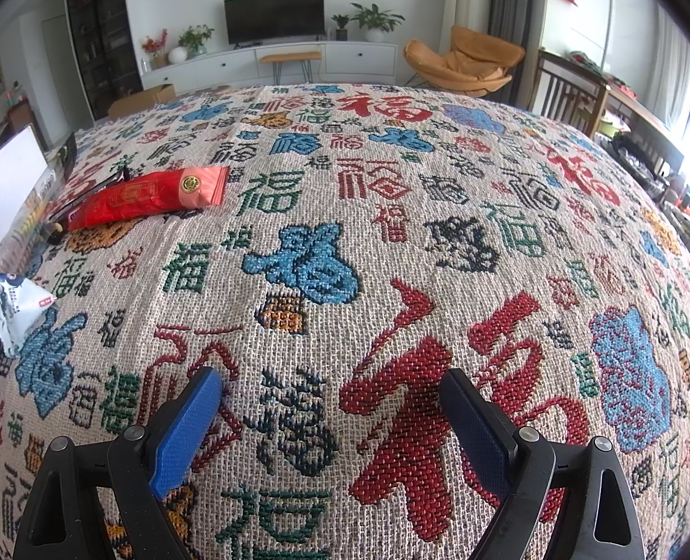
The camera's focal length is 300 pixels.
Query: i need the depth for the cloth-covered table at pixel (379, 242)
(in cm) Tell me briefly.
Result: The cloth-covered table at pixel (379, 242) sits 17 centimeters from the camera.
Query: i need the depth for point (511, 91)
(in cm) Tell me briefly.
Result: Point (511, 91) sits 170 centimeters from the camera.
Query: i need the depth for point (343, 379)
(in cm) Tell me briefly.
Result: Point (343, 379) sits 11 centimeters from the camera.
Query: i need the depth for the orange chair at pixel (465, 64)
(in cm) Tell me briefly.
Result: The orange chair at pixel (465, 64) sits 148 centimeters from the camera.
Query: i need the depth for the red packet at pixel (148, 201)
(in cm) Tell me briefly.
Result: The red packet at pixel (148, 201) sits 17 centimeters from the camera.
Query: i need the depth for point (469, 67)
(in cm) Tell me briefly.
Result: Point (469, 67) sits 144 centimeters from the camera.
